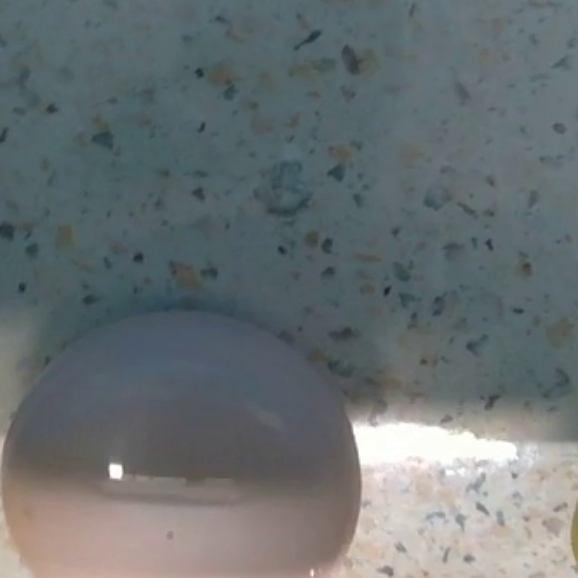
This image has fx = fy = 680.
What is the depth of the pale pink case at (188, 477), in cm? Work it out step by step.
Physical size ≈ 4.9 cm
Opposite edges: (2, 477), (361, 477)
Size in pixels = 361 − 2 = 359 px
Distance = focal length × physical size / size in pixels = 680 × 4.9 / 359 = 9.3 cm
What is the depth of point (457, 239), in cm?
9.6
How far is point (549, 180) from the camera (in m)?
0.094
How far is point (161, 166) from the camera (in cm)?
9.5
